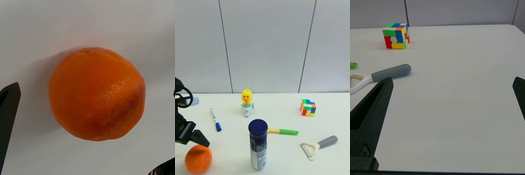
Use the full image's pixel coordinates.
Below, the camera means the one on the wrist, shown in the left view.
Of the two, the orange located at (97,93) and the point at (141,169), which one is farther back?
the point at (141,169)
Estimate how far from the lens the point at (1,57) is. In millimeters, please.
171 millimetres
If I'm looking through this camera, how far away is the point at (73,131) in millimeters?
150 millimetres
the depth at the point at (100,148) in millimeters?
246 millimetres
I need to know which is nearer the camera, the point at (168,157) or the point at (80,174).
the point at (80,174)
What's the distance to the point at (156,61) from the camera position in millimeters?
226 millimetres
